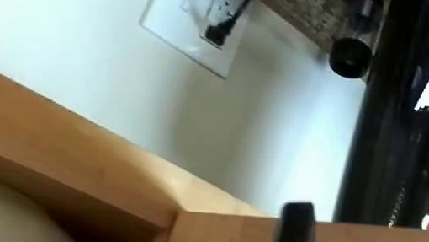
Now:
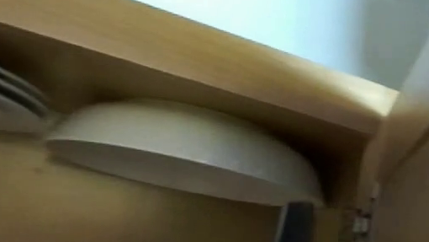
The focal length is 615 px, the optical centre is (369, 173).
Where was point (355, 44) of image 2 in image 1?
[166, 119]
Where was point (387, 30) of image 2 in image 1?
[207, 109]
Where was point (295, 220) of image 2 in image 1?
on the gripper
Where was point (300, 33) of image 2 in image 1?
[107, 92]
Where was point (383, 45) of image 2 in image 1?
[201, 123]
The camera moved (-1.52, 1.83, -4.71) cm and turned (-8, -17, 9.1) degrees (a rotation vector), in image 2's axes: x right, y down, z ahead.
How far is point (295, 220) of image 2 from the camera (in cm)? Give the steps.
Same point in image 1: it moves with the camera, so can't triangulate
Depth by eye ≈ 14.2 cm
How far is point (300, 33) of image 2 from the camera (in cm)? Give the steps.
Same point in image 1: (107, 92)
Lens distortion: small
Without the rotation = (107, 92) rotated by (8, 17, -9.1) degrees = (284, 39)
Disparity in x = 284 - 300 = -16 px
Pixels from centre = 284 - 369 = -85 px
Depth = (focal length * move right - pixels from centre * move ahead) / disparity = (615 * (-1.52) - (-85) * (-4.71)) / (-16) = (-934.8 - 400.35) / (-16) = -1335.15 / (-16) = 83.4 cm
